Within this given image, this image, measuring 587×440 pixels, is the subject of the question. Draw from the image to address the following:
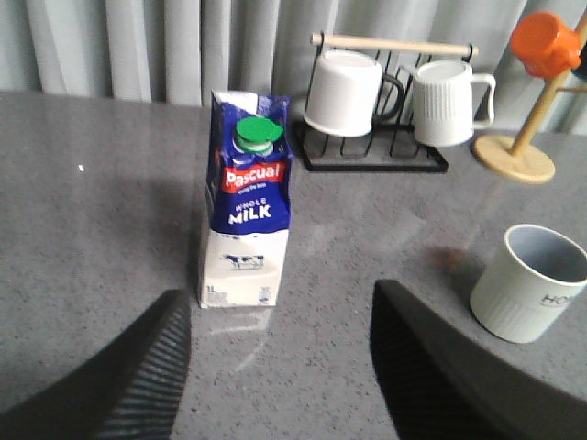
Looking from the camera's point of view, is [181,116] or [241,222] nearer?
[241,222]

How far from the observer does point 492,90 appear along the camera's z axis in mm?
610

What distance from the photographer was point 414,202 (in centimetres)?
63.5

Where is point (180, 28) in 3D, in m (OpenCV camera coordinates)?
(-0.170, -0.255, 0.675)

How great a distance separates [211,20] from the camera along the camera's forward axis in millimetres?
680

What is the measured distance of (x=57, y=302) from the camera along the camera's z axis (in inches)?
16.63

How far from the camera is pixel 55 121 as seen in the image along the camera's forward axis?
0.656m

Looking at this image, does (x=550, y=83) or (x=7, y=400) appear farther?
(x=550, y=83)

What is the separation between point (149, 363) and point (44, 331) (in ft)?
1.238

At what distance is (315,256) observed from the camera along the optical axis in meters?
0.521

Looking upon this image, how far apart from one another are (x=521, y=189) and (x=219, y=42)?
52.0 centimetres

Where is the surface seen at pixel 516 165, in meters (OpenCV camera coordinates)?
(0.366, -0.056, 0.745)

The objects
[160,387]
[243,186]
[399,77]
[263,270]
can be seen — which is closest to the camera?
[160,387]

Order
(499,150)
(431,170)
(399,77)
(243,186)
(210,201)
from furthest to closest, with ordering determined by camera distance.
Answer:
(499,150) > (431,170) > (399,77) > (210,201) > (243,186)

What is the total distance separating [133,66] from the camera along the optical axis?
0.708 metres

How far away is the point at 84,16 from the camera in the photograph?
0.675 metres

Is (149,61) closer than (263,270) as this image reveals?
No

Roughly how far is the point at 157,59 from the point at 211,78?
8.9cm

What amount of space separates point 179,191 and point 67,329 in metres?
0.221

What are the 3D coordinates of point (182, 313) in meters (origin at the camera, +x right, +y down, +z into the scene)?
(-0.026, 0.027, 0.106)

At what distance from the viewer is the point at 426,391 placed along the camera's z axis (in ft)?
0.269

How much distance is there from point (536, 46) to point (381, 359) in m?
0.647

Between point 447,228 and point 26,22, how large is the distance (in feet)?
2.211
